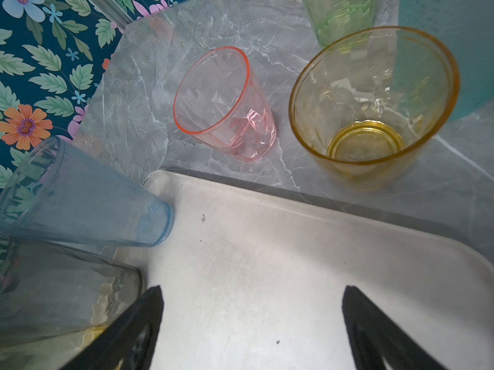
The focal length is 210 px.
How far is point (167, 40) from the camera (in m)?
0.452
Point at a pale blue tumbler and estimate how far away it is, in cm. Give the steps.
Position in the image: (67, 199)
Edges: (80, 242), (88, 156)
Size in the image = sqrt((88 - 80)**2 + (242 - 156)**2) = 86 px
Real size ~ 7.6 cm
Distance = focal length * real size / size in the image = 210 * 7.6 / 86 = 18.6 cm
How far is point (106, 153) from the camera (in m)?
0.431
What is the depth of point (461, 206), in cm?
15.2
